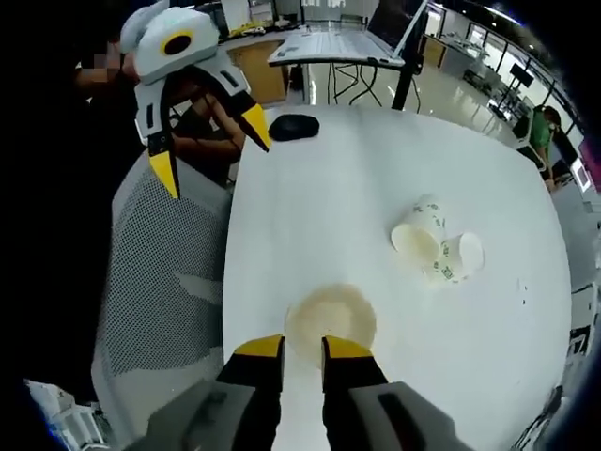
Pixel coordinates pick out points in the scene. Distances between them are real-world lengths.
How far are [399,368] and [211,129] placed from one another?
103.0 centimetres

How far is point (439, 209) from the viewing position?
0.727 ft

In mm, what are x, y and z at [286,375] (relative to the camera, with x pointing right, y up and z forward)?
(-21, -179, 219)

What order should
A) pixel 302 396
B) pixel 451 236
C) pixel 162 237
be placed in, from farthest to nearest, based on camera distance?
1. pixel 451 236
2. pixel 162 237
3. pixel 302 396

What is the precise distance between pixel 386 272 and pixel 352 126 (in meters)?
0.307

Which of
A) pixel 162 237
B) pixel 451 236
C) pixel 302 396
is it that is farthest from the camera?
pixel 451 236

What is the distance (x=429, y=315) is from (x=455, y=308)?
2.18 inches

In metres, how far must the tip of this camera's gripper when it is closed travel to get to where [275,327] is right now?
0.138

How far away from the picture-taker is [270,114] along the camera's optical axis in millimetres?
394

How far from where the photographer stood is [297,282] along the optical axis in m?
0.262

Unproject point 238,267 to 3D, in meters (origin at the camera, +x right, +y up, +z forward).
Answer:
(-0.093, -0.038, 0.274)

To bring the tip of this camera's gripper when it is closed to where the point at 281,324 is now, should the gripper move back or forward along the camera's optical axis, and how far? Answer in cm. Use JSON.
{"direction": "forward", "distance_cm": 11.6}

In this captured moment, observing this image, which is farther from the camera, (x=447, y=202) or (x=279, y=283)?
(x=447, y=202)

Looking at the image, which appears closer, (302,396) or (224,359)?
(302,396)

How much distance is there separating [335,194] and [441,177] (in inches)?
9.15

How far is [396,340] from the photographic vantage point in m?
0.224

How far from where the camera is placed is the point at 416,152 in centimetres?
33.0

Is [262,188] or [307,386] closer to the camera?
[307,386]

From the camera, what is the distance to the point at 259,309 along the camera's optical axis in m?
0.252

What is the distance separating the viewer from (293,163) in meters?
0.332

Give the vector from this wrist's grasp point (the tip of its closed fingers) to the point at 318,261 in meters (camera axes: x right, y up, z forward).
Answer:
(0.011, 0.027, 0.142)

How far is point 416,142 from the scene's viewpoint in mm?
341

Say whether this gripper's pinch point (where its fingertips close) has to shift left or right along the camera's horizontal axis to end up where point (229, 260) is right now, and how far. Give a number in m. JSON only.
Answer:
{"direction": "left", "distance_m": 0.119}

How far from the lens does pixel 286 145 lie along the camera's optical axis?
0.350 m

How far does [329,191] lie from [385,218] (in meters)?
0.099

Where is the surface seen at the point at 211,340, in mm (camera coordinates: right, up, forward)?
(-160, -176, 291)

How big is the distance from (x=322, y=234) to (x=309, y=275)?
0.062 m
